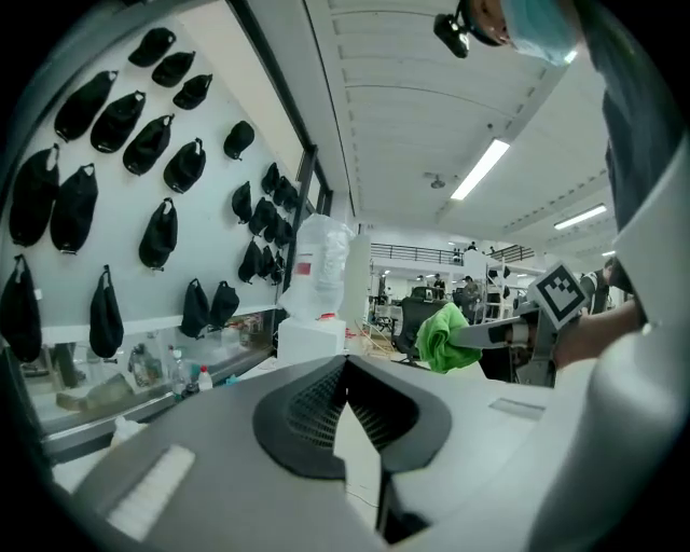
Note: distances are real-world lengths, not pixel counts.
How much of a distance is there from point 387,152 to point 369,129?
1.431ft

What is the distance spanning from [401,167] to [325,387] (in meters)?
2.760

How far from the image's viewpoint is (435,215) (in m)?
3.350

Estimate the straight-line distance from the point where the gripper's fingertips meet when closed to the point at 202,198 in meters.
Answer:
0.931

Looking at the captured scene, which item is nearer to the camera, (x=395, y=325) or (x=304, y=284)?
(x=304, y=284)

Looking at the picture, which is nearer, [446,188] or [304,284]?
[304,284]

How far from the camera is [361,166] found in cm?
218.6

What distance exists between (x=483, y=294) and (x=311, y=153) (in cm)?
426.4

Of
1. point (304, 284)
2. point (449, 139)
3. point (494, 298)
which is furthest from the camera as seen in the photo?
point (494, 298)

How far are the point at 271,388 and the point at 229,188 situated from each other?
104.7 centimetres

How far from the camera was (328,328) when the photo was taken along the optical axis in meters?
0.686

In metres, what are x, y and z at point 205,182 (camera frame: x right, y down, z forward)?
(-0.673, -0.449, 0.567)

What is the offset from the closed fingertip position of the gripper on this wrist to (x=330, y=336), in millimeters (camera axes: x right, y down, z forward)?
(-70, 198, 531)

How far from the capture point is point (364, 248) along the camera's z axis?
2359mm

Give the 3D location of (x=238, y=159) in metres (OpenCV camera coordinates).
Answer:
(-0.616, -0.677, 0.713)

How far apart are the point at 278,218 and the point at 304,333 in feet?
2.961

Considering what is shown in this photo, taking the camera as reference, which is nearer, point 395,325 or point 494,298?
point 395,325

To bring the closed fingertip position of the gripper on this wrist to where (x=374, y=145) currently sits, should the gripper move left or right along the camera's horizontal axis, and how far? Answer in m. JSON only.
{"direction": "right", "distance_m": 0.366}

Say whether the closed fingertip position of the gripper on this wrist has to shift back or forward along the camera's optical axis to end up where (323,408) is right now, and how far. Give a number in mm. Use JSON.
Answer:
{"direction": "back", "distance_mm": 33}

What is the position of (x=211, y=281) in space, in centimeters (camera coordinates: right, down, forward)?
(-69.8, 3.1, 70.6)

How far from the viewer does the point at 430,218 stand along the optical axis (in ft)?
11.659

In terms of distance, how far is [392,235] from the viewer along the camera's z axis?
4837 millimetres

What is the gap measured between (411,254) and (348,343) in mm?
3839

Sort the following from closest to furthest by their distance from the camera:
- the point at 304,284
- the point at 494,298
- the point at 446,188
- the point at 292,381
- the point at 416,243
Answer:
the point at 292,381, the point at 304,284, the point at 446,188, the point at 494,298, the point at 416,243

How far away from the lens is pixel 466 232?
345.8 centimetres

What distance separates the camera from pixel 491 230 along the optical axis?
3279 mm

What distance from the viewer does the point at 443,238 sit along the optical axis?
14.848 ft
